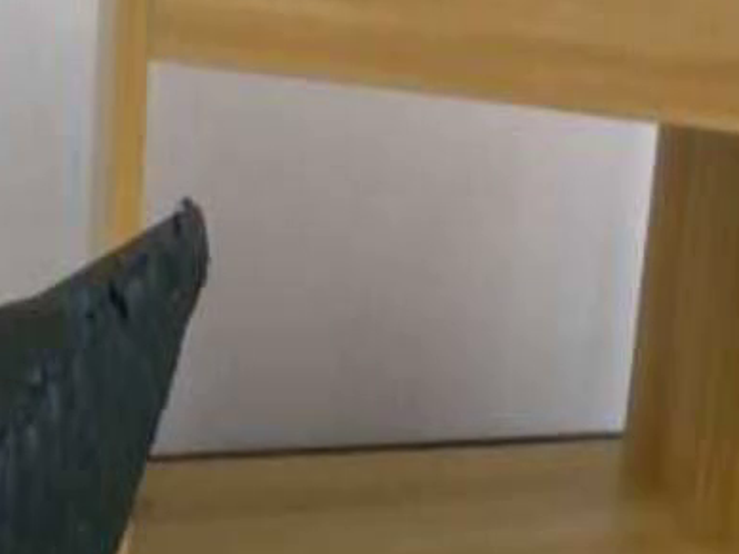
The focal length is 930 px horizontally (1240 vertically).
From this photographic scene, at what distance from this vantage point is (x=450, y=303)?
1.027 m

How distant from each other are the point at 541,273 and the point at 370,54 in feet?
2.085

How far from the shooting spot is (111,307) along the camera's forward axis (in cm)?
10.1

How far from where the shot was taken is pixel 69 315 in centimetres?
9.9

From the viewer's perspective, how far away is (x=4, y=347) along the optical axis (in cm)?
9.5

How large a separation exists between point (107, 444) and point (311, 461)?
0.793 metres

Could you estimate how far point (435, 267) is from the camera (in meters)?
1.014

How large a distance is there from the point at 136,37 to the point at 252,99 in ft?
1.645

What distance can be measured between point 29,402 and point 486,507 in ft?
2.533

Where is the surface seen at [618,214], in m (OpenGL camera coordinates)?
(0.295, 0.056, -1.067)

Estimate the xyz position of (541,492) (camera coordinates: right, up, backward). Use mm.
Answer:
(164, -152, -867)

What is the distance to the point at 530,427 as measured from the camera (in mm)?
1086

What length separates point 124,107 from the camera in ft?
1.419

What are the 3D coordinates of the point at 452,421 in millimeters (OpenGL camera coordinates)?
(97, -122, -1055)

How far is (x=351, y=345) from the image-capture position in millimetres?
1002

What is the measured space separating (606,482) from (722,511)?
0.124 m

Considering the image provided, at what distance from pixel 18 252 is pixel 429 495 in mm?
411

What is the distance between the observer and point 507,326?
105.2cm
